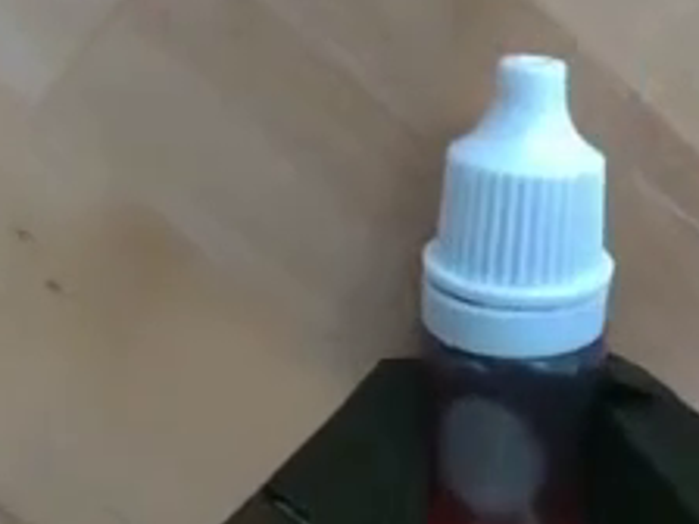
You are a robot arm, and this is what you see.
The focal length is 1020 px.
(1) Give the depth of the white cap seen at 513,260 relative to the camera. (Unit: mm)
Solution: 89 mm
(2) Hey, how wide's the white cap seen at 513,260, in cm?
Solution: 1.4 cm
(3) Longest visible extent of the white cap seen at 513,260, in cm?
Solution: 2.6 cm
